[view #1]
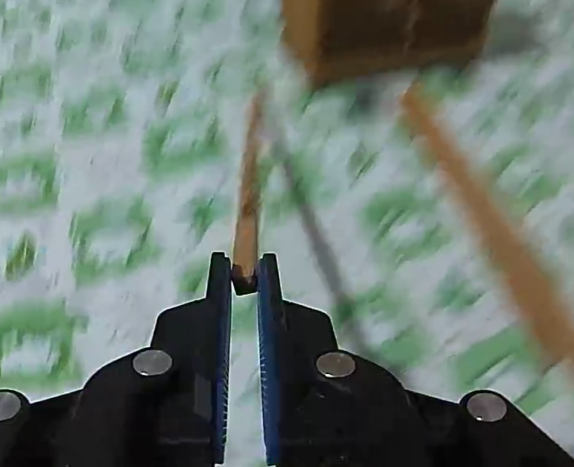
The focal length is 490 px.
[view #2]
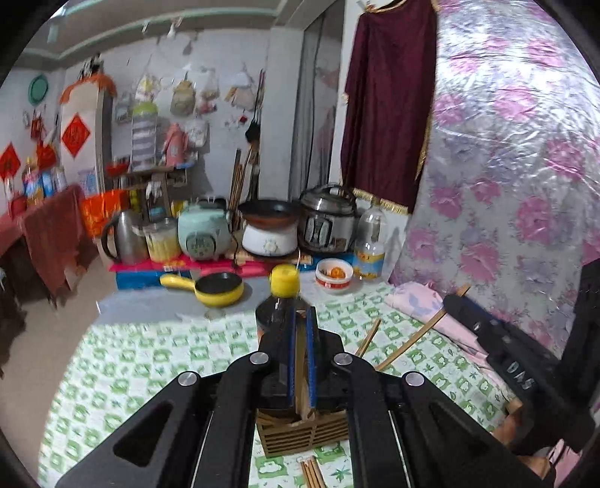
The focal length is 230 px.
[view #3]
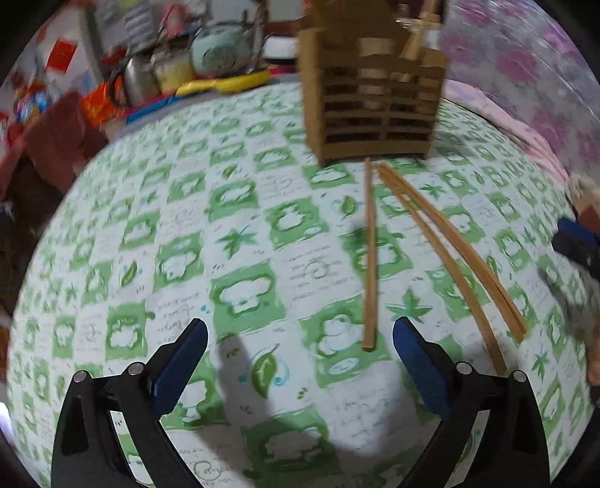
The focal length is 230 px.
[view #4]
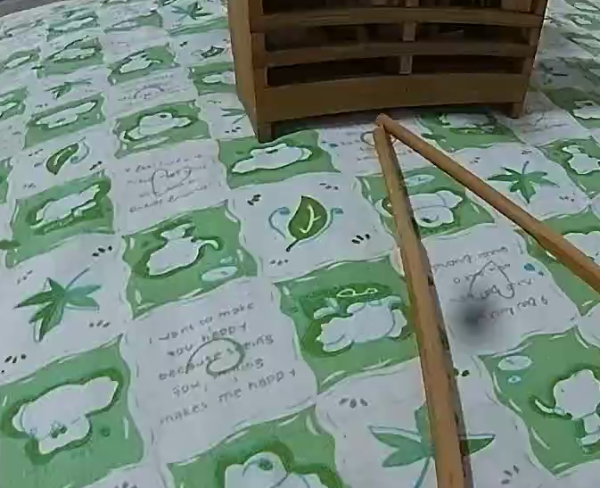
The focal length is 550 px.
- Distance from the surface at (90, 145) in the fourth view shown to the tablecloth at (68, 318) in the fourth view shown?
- The tablecloth at (68, 318) in the fourth view shown and the surface at (90, 145) in the fourth view shown sit about 11.1 cm from each other.
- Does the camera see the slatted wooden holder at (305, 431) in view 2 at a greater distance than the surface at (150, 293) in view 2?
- no
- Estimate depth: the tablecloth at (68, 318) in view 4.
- The image puts the tablecloth at (68, 318) in view 4 at a depth of 16.6 cm.
